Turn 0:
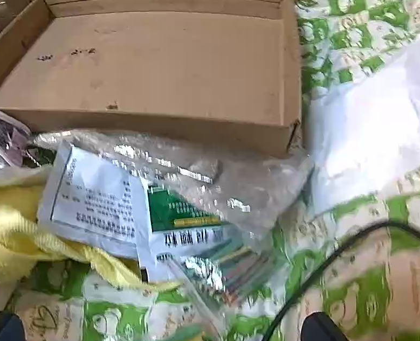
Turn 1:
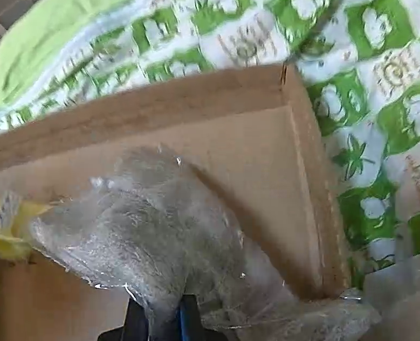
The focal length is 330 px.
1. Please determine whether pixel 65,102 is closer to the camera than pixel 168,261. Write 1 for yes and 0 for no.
0
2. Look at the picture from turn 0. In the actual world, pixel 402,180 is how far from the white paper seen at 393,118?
2.0 inches
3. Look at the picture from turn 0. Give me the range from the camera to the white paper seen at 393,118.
7.9 inches
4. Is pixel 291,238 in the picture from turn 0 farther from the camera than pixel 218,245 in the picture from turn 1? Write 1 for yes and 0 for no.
1
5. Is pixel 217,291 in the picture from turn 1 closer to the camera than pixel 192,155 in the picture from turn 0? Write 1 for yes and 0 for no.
1
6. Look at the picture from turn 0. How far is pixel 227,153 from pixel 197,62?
4.5 inches
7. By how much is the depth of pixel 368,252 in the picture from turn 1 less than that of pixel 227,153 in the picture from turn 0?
2.2 inches
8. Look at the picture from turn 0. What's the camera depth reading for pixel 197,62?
11.4 inches
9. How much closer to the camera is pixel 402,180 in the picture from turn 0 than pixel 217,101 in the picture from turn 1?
1.3 inches
